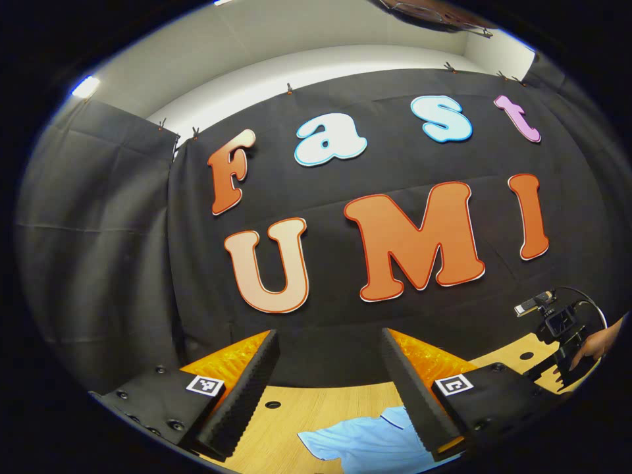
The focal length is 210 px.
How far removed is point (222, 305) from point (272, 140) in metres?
0.743

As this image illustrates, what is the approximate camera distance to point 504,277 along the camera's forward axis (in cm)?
44.5

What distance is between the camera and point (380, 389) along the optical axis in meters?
0.508

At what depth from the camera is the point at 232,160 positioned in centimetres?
78.4

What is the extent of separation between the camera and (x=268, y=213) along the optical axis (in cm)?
68.7

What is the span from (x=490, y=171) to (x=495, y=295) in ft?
1.537

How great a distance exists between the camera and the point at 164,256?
68.7cm

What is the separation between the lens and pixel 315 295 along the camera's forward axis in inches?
23.63

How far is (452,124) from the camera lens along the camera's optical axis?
0.554m

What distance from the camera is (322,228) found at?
2.033 feet

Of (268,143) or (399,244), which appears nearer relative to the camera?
(399,244)

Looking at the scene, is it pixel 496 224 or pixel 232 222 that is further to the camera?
pixel 232 222

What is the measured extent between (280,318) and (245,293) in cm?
15.6

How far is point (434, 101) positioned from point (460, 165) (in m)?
0.372

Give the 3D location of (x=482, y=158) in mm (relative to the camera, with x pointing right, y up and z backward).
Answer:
(569, 317, -509)

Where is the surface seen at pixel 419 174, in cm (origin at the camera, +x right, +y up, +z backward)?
(31.7, 22.1, -56.8)
